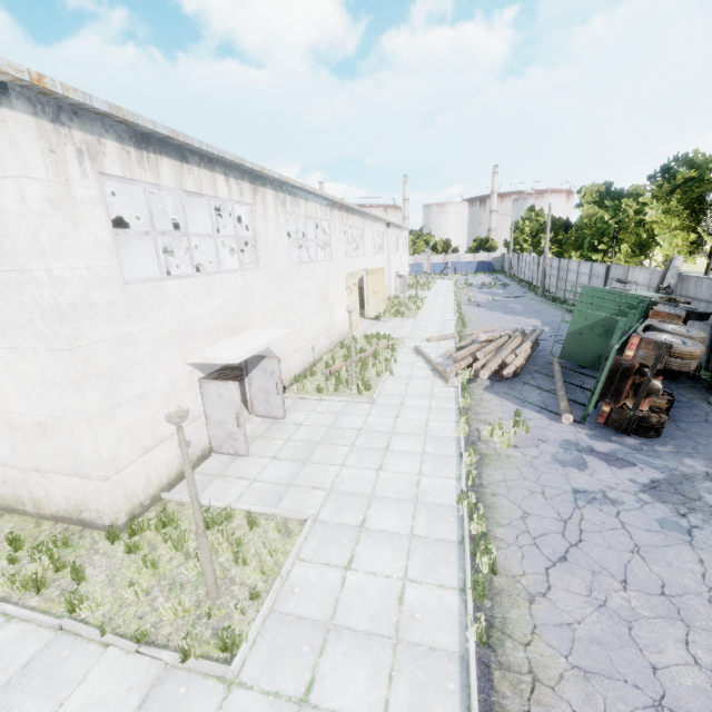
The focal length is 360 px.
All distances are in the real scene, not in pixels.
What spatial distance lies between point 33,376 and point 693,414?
17.2 m

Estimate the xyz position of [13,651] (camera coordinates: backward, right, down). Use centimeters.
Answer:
(-520, -499, 431)

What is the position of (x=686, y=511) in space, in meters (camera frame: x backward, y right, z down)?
(-7.26, 6.75, 3.17)

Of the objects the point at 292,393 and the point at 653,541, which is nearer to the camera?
the point at 653,541

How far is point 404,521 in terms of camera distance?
24.1 ft

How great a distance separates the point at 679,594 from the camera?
5.58 meters

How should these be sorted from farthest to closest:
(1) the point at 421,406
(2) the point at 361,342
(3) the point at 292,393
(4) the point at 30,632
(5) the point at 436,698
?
(2) the point at 361,342 > (3) the point at 292,393 > (1) the point at 421,406 > (4) the point at 30,632 > (5) the point at 436,698

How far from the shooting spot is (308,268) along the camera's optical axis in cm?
1650

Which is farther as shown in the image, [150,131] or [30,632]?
[150,131]

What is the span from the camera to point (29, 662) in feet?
16.5

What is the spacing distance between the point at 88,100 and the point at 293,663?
9343 mm

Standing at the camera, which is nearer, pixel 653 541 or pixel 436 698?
pixel 436 698

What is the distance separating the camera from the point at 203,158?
30.7 ft

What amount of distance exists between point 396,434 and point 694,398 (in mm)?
10545

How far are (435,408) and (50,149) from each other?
11.4 m

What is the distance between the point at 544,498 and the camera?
7.79 meters

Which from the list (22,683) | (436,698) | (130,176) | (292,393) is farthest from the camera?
(292,393)

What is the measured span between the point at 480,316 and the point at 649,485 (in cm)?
2101

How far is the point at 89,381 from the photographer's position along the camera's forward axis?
659cm

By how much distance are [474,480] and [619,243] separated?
30.2 metres

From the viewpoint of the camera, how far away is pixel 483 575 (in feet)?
18.4

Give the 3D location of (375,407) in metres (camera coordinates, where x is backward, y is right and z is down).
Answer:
(-12.66, 0.69, 1.84)

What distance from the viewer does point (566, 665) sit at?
4711mm
